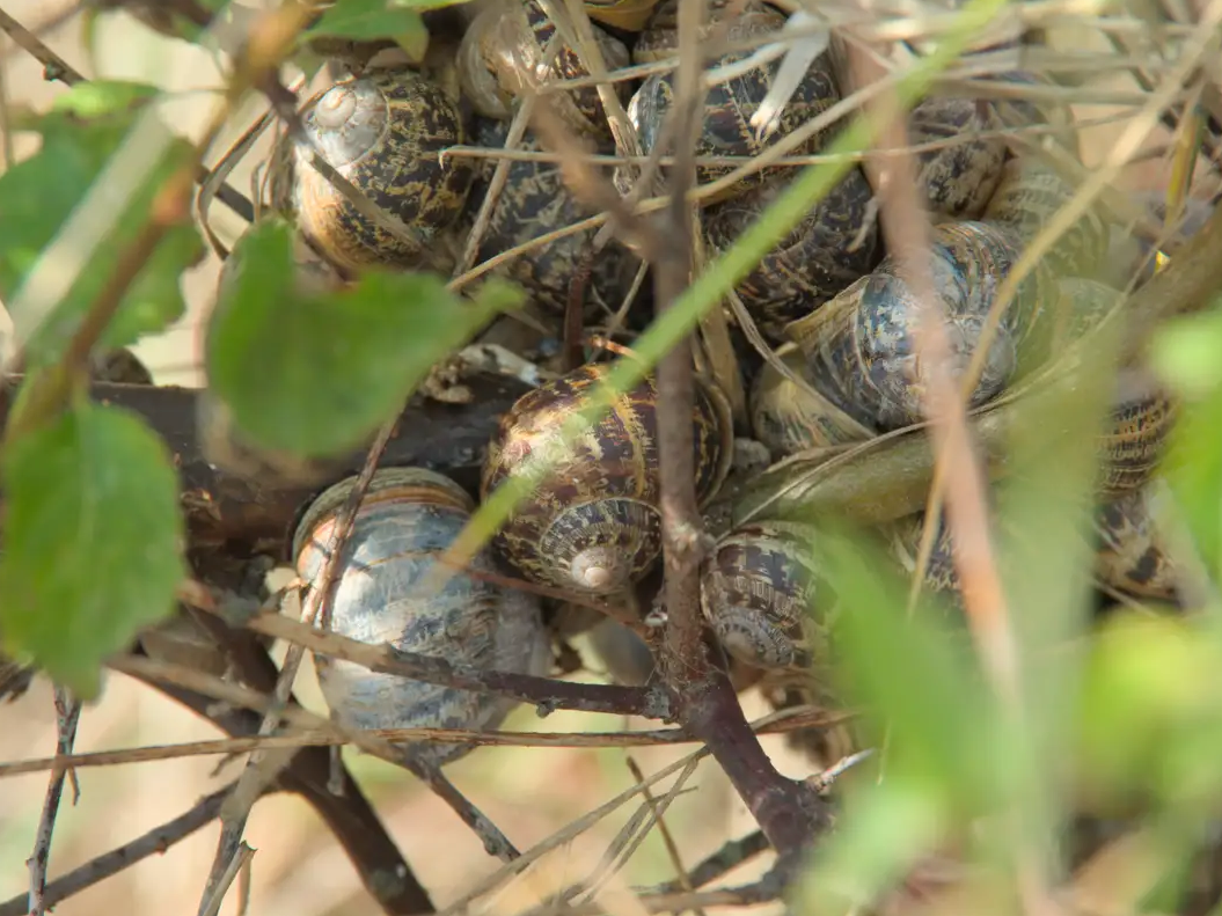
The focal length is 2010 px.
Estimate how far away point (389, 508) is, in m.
0.217
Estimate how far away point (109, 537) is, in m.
0.148
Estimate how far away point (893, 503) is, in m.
0.209
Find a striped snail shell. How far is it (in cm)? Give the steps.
Pixel: (409, 609)
Edges: (353, 480), (468, 747)
Size in the image = √((468 - 353)² + (747 - 480)²) = 291 px
True size ≈ 3.1 cm
Distance = focal length · true size / size in the image = 2010 · 3.1 / 291 = 21.4 cm
